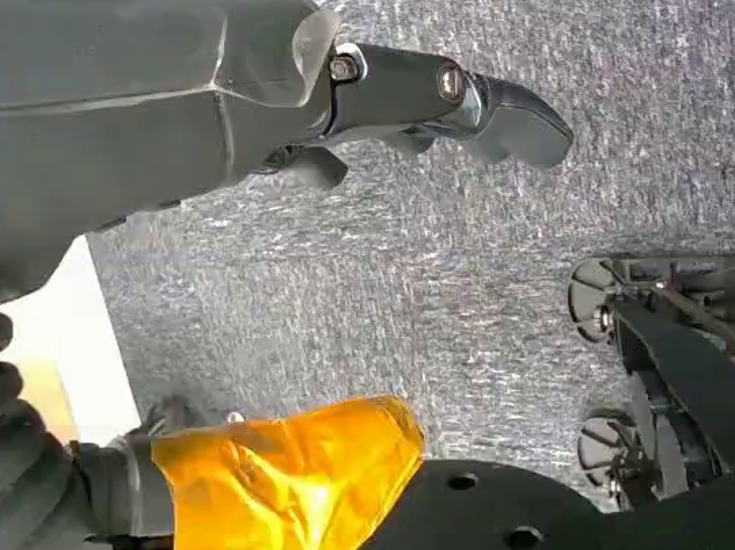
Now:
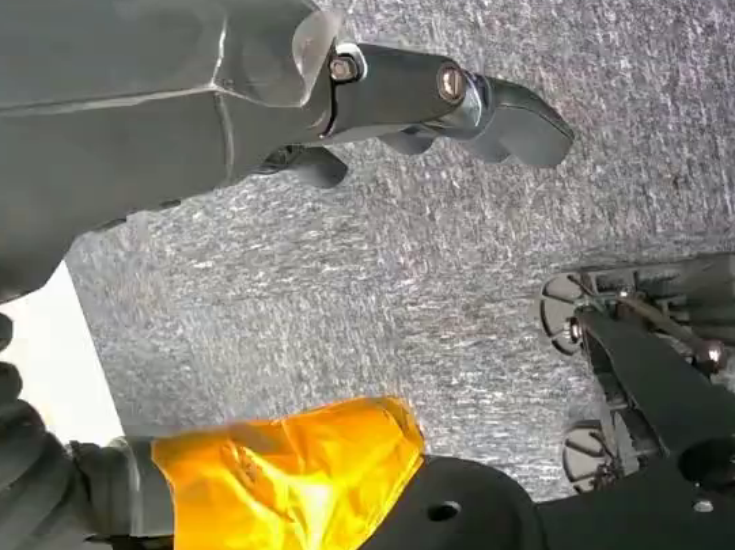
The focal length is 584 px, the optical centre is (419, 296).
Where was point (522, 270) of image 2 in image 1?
[551, 252]
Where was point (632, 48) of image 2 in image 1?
[692, 25]
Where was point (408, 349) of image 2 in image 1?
[425, 324]
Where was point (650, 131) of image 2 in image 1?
[701, 115]
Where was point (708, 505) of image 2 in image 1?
out of view
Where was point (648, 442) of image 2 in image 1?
[697, 449]
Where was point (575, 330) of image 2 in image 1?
[605, 319]
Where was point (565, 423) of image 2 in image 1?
[583, 410]
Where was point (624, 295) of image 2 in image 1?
[659, 286]
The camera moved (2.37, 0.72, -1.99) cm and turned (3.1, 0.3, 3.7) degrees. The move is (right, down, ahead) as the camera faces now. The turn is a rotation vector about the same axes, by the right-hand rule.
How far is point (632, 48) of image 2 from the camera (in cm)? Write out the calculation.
Match in image 1: (692, 25)
Lens distortion: small
With the camera's turn undone = (692, 25) rotated by (-3.1, -0.3, -3.7) degrees = (665, 47)
Shift in x = 665 - 632 = 33 px
Pixels from centre = 665 - 419 = 246 px
Depth = (focal length · move right - pixels from centre · move ahead) / shift = (584 · 2.37 - 246 · (-1.99)) / 33 = (1384.08 - (-489.54)) / 33 = 1873.62 / 33 = 56.8 cm
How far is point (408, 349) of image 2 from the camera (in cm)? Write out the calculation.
Match in image 1: (425, 324)
Lens distortion: small
With the camera's turn undone = (425, 324) rotated by (-3.1, -0.3, -3.7) degrees = (425, 355)
Shift in x = 425 - 408 = 17 px
Pixels from centre = 425 - 419 = 6 px
Depth = (focal length · move right - pixels from centre · move ahead) / shift = (584 · 2.37 - 6 · (-1.99)) / 17 = (1384.08 - (-11.94)) / 17 = 1396.02 / 17 = 82.1 cm
